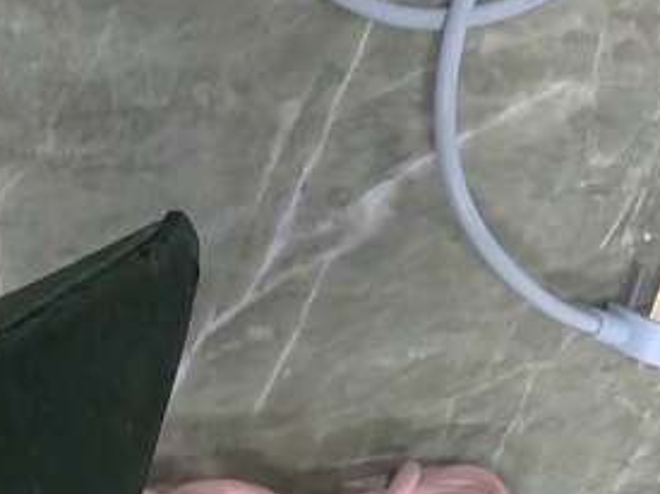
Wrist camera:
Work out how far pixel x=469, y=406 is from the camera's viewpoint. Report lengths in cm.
36.0 cm
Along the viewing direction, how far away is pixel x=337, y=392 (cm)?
33.7 cm
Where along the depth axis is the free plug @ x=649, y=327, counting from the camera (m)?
0.341 m
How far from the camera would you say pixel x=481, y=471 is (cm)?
36.8 cm
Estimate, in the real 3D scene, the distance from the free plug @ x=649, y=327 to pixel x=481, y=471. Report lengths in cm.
8.6 cm
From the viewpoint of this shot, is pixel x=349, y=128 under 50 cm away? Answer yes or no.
yes
